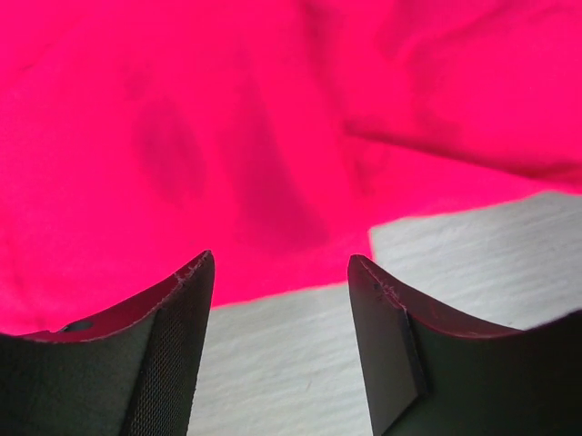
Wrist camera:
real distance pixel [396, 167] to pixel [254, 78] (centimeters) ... 7.7
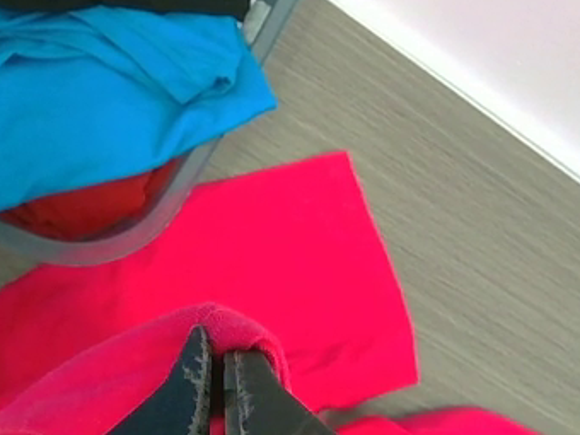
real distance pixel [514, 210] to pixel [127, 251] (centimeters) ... 36.1
